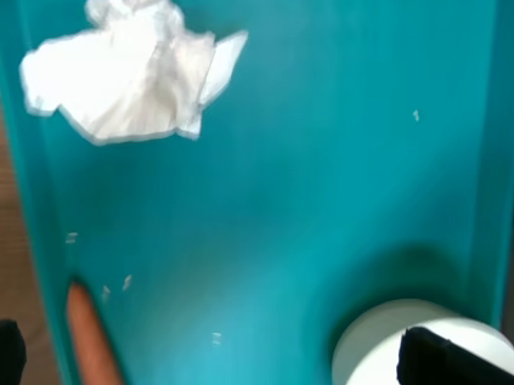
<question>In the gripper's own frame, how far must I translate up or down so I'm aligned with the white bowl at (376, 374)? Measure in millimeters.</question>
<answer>down by 126 millimeters</answer>
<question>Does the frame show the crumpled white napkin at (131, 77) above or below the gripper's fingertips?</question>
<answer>above</answer>
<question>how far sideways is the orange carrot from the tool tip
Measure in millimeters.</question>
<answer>left by 76 millimeters</answer>
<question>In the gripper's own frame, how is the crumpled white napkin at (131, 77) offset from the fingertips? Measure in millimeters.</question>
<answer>left by 41 millimeters / up by 41 millimeters / forward by 138 millimeters</answer>
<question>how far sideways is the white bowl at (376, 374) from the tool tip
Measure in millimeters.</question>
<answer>right by 99 millimeters</answer>
